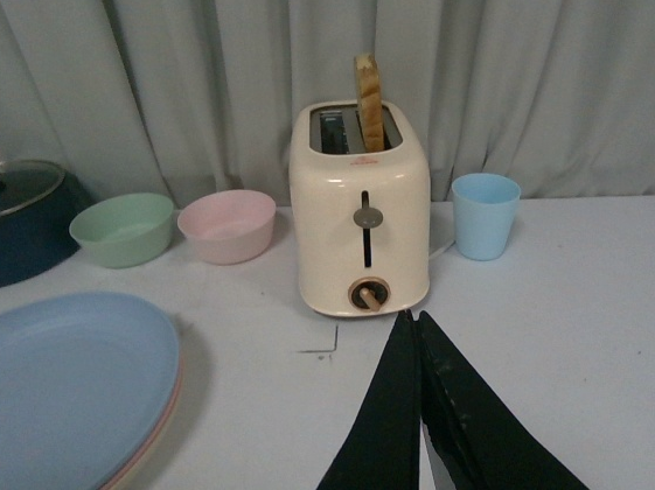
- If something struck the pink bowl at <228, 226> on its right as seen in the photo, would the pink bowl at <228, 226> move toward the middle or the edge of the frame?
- The edge
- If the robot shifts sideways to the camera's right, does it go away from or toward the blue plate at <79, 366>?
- Away from
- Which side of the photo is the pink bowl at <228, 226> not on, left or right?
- Right
